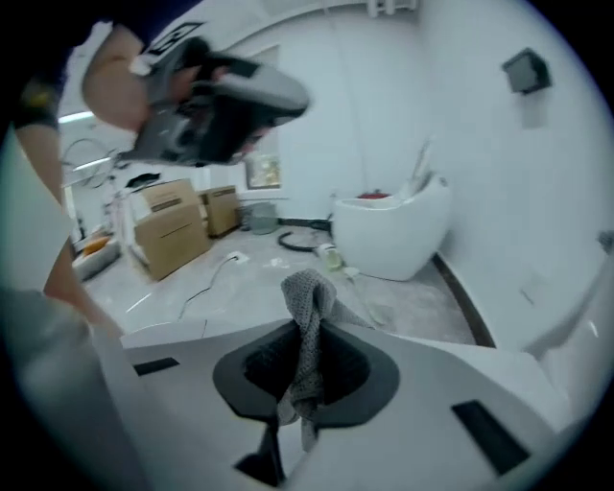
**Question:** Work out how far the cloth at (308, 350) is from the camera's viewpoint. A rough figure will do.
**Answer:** 9 cm.

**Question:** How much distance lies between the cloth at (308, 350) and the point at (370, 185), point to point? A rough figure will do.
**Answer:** 167 cm.

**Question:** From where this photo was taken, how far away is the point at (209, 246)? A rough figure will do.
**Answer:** 139 cm.

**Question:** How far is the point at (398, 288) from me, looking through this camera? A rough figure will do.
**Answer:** 79 cm.

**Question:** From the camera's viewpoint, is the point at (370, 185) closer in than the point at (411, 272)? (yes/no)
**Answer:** No.

